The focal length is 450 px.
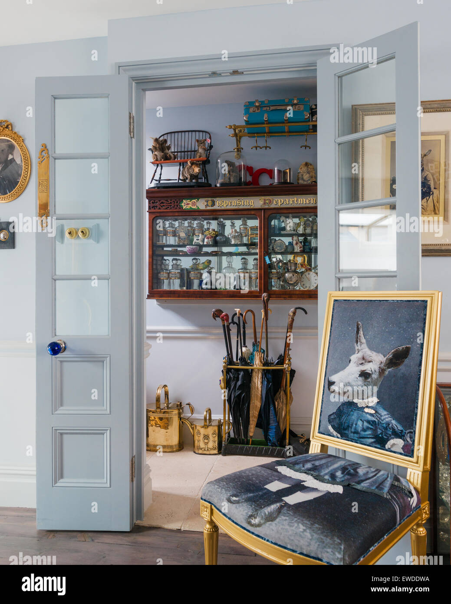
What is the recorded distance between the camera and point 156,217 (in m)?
3.72

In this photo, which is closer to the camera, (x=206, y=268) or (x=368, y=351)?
(x=368, y=351)

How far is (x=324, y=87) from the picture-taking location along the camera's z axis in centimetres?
201

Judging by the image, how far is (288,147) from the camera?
3.76 meters

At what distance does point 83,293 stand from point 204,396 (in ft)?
6.24

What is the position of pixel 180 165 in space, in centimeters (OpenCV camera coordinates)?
(-38, -114, 378)

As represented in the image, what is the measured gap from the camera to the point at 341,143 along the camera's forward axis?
6.48ft

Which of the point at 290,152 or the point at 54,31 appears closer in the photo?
the point at 54,31

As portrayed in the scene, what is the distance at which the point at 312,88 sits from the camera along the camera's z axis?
362cm

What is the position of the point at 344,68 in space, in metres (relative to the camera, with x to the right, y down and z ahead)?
(0.51, -1.00, 1.95)

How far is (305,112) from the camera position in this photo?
3408 millimetres

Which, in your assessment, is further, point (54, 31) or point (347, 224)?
point (54, 31)

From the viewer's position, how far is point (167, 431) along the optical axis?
356 centimetres

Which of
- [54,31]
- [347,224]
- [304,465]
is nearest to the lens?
[304,465]

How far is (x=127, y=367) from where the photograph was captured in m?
2.18

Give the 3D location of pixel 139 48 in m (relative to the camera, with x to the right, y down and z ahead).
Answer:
(-0.42, -1.24, 2.23)

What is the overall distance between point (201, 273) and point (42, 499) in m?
2.03

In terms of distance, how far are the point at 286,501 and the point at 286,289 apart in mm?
2361

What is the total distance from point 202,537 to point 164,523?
0.22 meters

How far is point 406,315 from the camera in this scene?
1629mm

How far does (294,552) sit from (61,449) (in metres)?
1.40

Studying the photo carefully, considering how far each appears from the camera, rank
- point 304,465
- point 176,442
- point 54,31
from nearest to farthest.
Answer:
point 304,465, point 54,31, point 176,442

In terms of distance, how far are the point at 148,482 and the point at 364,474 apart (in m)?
1.42
